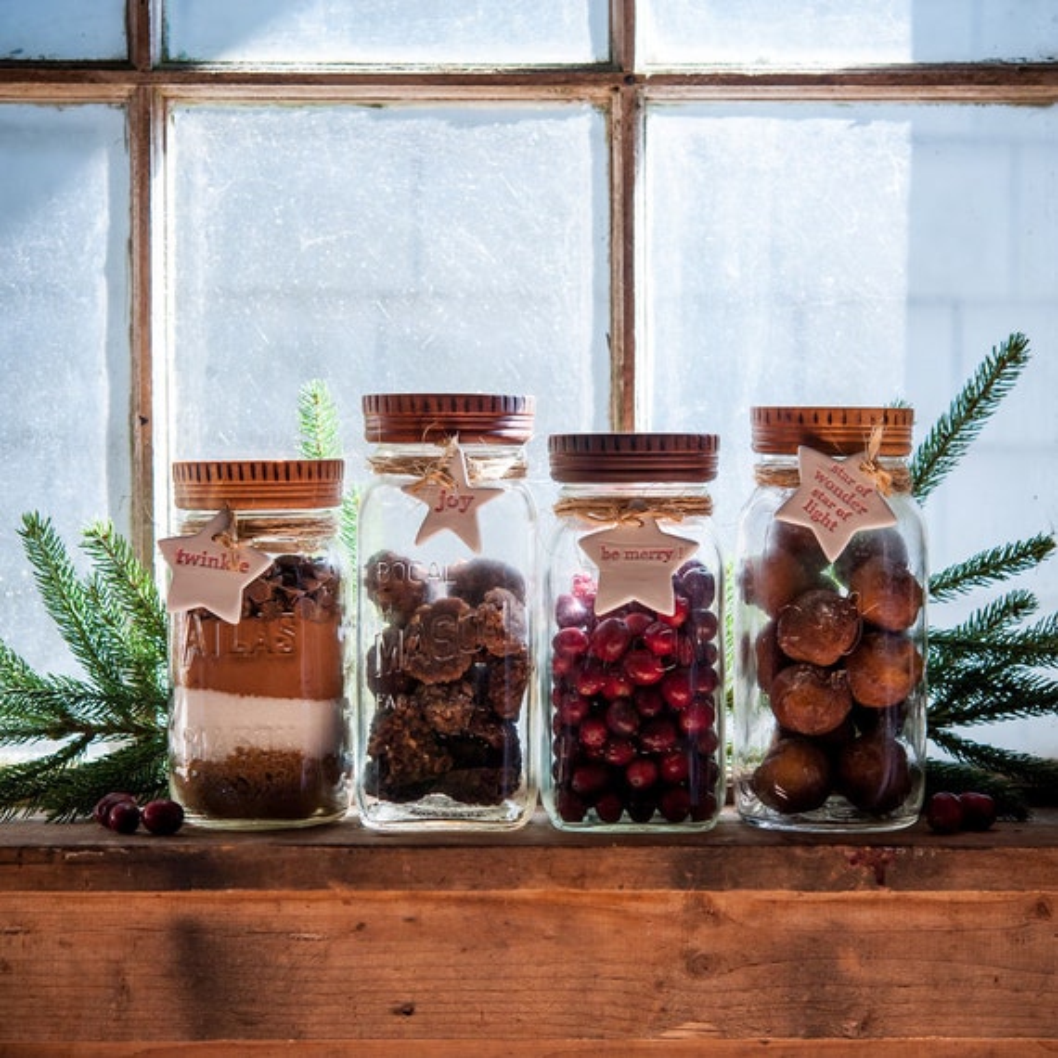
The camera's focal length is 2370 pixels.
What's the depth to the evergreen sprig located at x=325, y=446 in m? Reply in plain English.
Maybe 1.22m.

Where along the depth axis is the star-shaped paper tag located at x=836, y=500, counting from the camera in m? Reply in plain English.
Roughly 1.09m from the viewpoint.

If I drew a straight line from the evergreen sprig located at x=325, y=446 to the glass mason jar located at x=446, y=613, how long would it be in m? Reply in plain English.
Somewhere around 0.17m.

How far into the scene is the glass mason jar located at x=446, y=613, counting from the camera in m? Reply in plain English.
It's roughly 1.09m from the lens.

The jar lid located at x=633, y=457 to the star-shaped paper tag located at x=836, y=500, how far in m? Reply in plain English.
Best guess: 0.10m.

